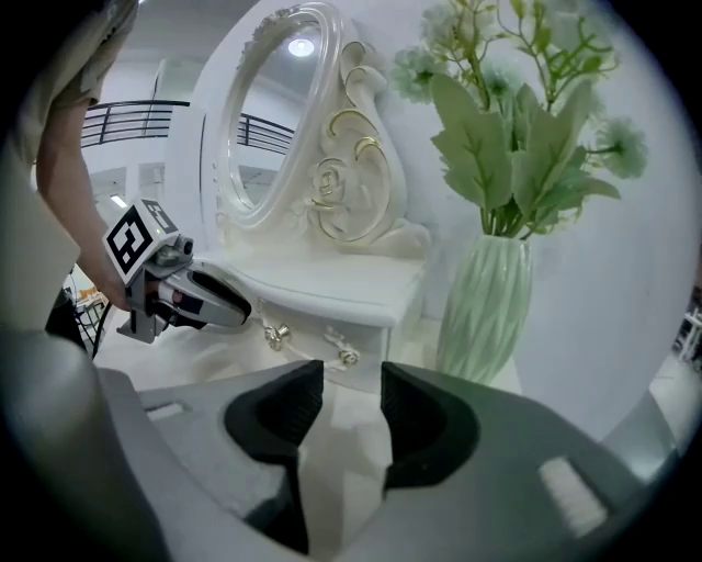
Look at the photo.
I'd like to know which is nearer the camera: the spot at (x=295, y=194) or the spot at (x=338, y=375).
The spot at (x=338, y=375), it seems.

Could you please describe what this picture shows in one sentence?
A gripper's open jaws face an ornate white dressing table with a mirror and a vase of flowers, while a person at the left holds another gripper device near the table's drawers.

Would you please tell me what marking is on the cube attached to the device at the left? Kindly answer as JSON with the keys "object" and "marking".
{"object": "cube on the hand-held device", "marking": "black and white square fiducial-style pattern"}

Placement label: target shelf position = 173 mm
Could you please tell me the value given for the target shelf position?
173 mm

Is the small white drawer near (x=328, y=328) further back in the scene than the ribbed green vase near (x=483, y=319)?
yes

